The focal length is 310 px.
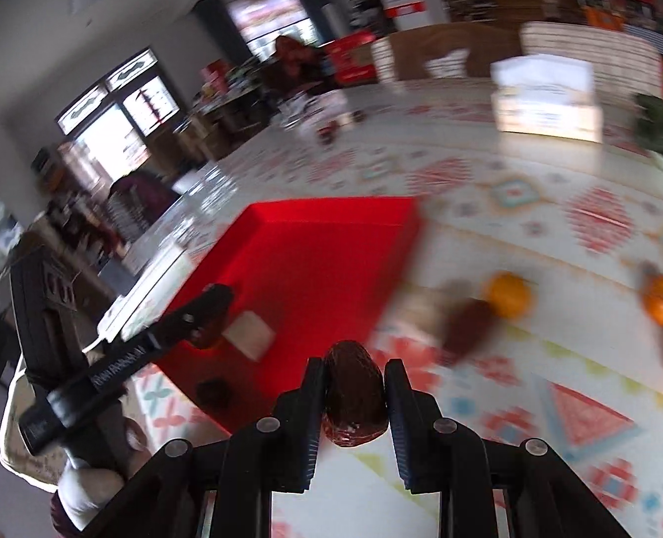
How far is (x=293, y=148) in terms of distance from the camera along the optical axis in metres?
0.600

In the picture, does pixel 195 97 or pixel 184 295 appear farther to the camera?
pixel 195 97

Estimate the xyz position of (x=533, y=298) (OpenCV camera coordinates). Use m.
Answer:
(0.143, 0.019, 0.183)

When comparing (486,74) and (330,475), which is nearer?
(330,475)

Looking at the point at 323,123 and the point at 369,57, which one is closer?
the point at 323,123

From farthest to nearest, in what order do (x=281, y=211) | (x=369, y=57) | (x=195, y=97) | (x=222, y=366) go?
(x=195, y=97) > (x=369, y=57) > (x=281, y=211) > (x=222, y=366)

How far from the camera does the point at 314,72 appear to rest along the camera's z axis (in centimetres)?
321.1

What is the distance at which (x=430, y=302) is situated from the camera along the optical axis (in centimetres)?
19.2

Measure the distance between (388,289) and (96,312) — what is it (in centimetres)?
276.0

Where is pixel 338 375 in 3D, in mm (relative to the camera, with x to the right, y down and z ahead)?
(2, 40, 111)

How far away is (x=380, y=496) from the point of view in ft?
0.463

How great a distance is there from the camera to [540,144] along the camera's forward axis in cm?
29.5

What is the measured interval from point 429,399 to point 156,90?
18.630ft

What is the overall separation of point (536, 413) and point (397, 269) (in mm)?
148

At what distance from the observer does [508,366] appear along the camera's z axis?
16.2 centimetres

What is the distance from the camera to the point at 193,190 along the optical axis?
0.745 m

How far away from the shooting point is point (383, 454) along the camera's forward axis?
0.522 ft

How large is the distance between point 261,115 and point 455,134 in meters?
3.837

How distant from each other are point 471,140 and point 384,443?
1.235 feet

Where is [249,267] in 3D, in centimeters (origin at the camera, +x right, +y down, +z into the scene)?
(-9.7, -0.3, 35.2)

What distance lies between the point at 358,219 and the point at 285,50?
12.069ft

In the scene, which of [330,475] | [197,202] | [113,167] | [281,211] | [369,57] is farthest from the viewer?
[113,167]

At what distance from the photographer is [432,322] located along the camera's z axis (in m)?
0.182
